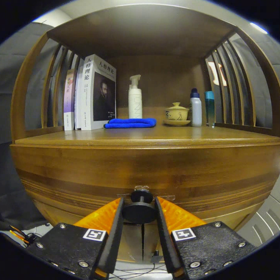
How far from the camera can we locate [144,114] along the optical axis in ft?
1.60

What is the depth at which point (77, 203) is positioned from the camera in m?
0.15

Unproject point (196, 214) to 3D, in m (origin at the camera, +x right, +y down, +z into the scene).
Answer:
(0.083, 0.122, 0.140)

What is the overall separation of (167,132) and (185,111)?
186 mm

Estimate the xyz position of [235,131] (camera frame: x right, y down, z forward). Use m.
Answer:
(0.233, -0.029, 0.248)

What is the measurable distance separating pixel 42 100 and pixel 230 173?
43.0 cm

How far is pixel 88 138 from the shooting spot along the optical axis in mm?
159

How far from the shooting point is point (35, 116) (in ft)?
2.07

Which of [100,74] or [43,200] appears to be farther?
[100,74]

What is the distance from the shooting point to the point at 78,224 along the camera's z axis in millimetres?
68

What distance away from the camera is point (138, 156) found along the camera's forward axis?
0.14 m

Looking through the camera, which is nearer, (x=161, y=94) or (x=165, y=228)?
(x=165, y=228)

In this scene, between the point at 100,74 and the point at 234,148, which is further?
the point at 100,74

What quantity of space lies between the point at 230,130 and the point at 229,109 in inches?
4.30

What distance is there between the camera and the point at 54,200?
0.16 metres

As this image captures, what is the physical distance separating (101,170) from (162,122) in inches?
15.23

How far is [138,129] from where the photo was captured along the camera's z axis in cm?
28.1
